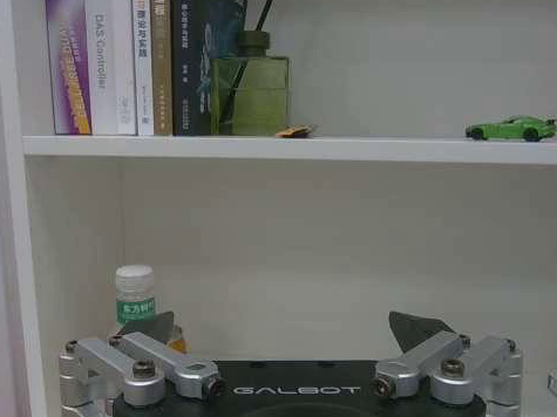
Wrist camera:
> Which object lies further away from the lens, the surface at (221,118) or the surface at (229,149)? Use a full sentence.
Between the surface at (229,149) and the surface at (221,118), the one that lies farther from the camera is the surface at (221,118).
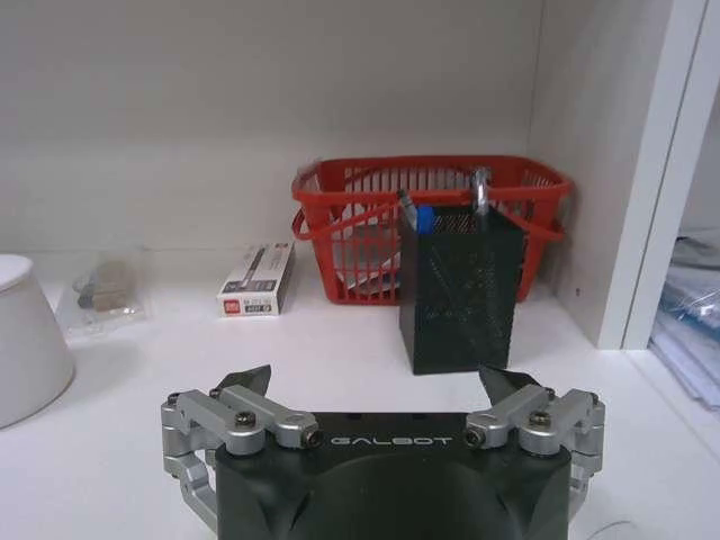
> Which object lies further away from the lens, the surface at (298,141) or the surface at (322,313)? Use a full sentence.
Between the surface at (322,313) and the surface at (298,141), the one that lies farther from the camera is the surface at (298,141).
